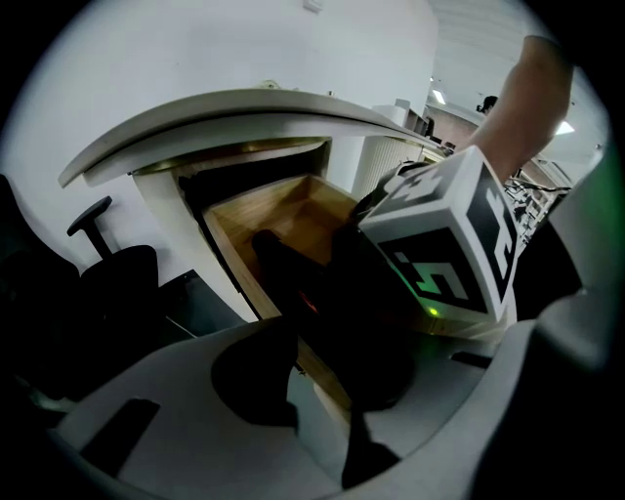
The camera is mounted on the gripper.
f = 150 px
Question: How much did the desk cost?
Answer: Can't tell from the photo.

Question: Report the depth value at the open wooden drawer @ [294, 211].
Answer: Approx. 28.5 centimeters

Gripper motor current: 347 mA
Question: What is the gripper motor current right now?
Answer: 347 mA

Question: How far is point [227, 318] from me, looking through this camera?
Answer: Approx. 81.3 centimeters

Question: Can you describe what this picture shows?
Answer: A fisheye view of an office-like room shows a desk with a pulled-out drawer, a black chair to the left, and a person's arm behind a cube with black-and-white markers.

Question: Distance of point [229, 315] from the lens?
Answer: Approx. 82.4 centimeters

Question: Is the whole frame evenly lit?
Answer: No, the edges and lower middle are very dark while the wall at the top is bright.

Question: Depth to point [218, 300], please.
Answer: Approx. 85.2 centimeters

